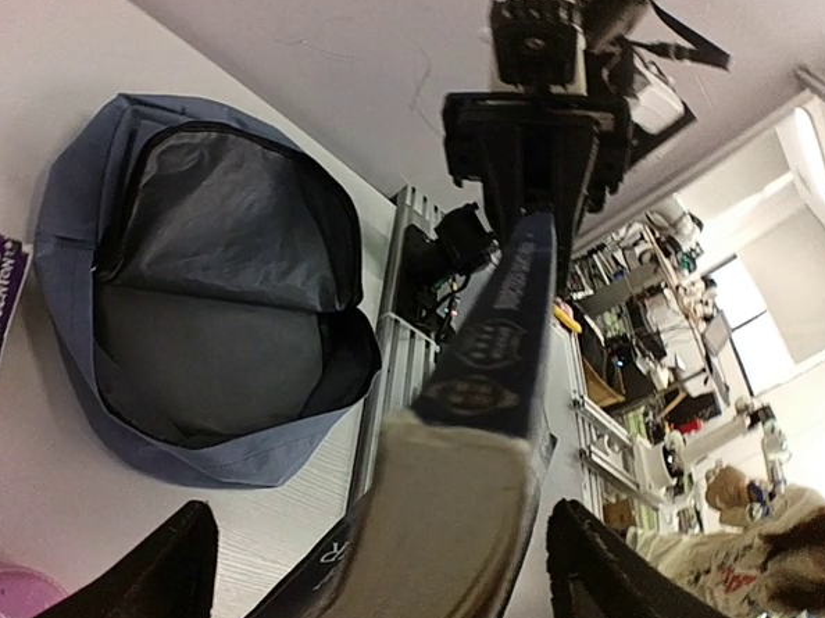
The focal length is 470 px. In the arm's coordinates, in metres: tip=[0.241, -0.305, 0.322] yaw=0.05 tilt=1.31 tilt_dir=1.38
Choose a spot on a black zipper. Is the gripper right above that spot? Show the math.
Black zipper: at (114, 235)
Where the gripper would land: (108, 576)
Gap right in the image: about -0.094 m
Gap up in the image: about 0.253 m
Image right, in the arm's axes = (cos(yaw), sin(yaw)) = (cos(0.05), sin(0.05)) = (0.999, 0.050)
Image up, in the arm's axes = (-sin(yaw), cos(yaw)) = (-0.050, 0.999)
Move = gap right * image right + gap up * image up = -0.094 * (0.999, 0.050) + 0.253 * (-0.050, 0.999) = (-0.107, 0.248) m
New position = tip + move = (0.241, -0.305) + (-0.107, 0.248) = (0.134, -0.057) m
Length of the move = sqrt((-0.107)^2 + 0.248^2) = 0.270 m
Lined up (within 0.02 m)? 0.270 >= 0.02, so no
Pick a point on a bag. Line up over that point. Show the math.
Bag: at (200, 253)
Where the gripper would land: (108, 576)
Gap right in the image: about -0.016 m (measured parallel to the ground, though from here the point appears right of the landing spot)
Gap up in the image: about 0.278 m
Image right, in the arm's axes = (cos(yaw), sin(yaw)) = (cos(0.05), sin(0.05)) = (0.999, 0.050)
Image up, in the arm's axes = (-sin(yaw), cos(yaw)) = (-0.050, 0.999)
Move = gap right * image right + gap up * image up = -0.016 * (0.999, 0.050) + 0.278 * (-0.050, 0.999) = (-0.030, 0.277) m
New position = tip + move = (0.241, -0.305) + (-0.030, 0.277) = (0.211, -0.028) m
Length of the move = sqrt((-0.030)^2 + 0.277^2) = 0.279 m
Lined up to begin with (within 0.02 m)? 0.279 >= 0.02, so no
